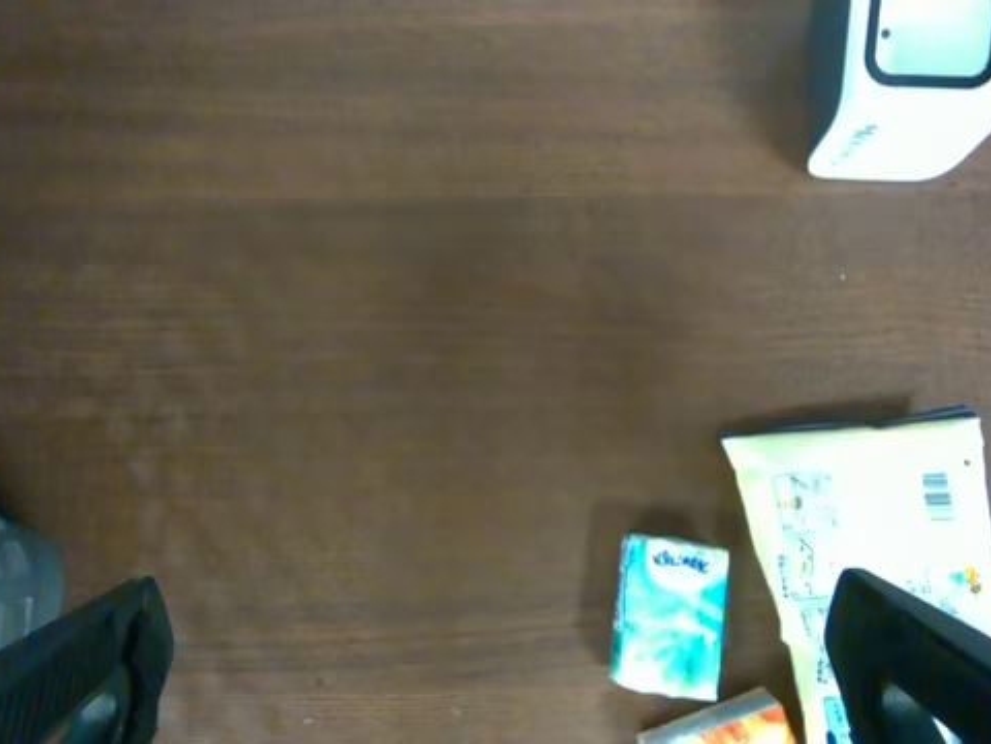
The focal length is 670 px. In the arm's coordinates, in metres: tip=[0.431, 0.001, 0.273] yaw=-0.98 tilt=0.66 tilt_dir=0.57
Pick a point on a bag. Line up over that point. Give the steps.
Bag: pixel (876, 515)
Where the gripper would land: (494, 539)
Gap right in the image: about 0.198 m
Gap up in the image: about 0.014 m
Image right, in the arm's axes = (cos(yaw), sin(yaw)) = (cos(-0.98), sin(-0.98)) = (0.557, -0.830)
Image up, in the arm's axes = (-sin(yaw), cos(yaw)) = (0.830, 0.557)
Move = gap right * image right + gap up * image up = 0.198 * (0.557, -0.830) + 0.014 * (0.830, 0.557) = (0.122, -0.157) m
New position = tip + move = (0.431, 0.001) + (0.122, -0.157) = (0.553, -0.156) m
Distance to move = sqrt(0.122^2 + (-0.157)^2) = 0.199 m
Lined up already (within 0.02 m)? 0.199 >= 0.02, so no
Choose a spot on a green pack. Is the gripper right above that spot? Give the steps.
Green pack: pixel (672, 616)
Where the gripper would land: (494, 539)
Gap right in the image: about 0.090 m
Gap up in the image: about -0.038 m
Image right, in the arm's axes = (cos(yaw), sin(yaw)) = (cos(-0.98), sin(-0.98)) = (0.557, -0.830)
Image up, in the arm's axes = (-sin(yaw), cos(yaw)) = (0.830, 0.557)
Move = gap right * image right + gap up * image up = 0.090 * (0.557, -0.830) + (-0.038) * (0.830, 0.557) = (0.019, -0.096) m
New position = tip + move = (0.431, 0.001) + (0.019, -0.096) = (0.450, -0.095) m
Distance to move = sqrt(0.019^2 + (-0.096)^2) = 0.098 m
Lined up (within 0.02 m)? 0.098 >= 0.02, so no
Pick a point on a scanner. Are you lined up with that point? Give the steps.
Scanner: pixel (905, 83)
Where the gripper would land: (494, 539)
Gap right in the image: about 0.217 m
Gap up in the image: about 0.240 m
Image right, in the arm's axes = (cos(yaw), sin(yaw)) = (cos(-0.98), sin(-0.98)) = (0.557, -0.830)
Image up, in the arm's axes = (-sin(yaw), cos(yaw)) = (0.830, 0.557)
Move = gap right * image right + gap up * image up = 0.217 * (0.557, -0.830) + 0.240 * (0.830, 0.557) = (0.320, -0.046) m
New position = tip + move = (0.431, 0.001) + (0.320, -0.046) = (0.751, -0.045) m
Distance to move = sqrt(0.320^2 + (-0.046)^2) = 0.323 m
Lined up (within 0.02 m)? 0.323 >= 0.02, so no
